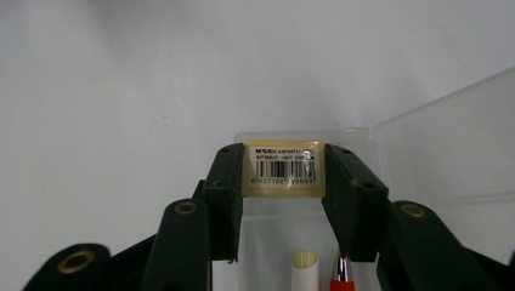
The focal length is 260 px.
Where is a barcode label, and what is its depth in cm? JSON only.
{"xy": [283, 177], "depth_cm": 8.6}
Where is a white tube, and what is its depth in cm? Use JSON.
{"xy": [306, 266], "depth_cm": 12.6}
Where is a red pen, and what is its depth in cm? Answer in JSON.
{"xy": [344, 277], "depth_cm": 12.8}
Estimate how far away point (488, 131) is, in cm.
10.2
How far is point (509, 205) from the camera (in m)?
0.100
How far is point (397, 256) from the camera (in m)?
0.059
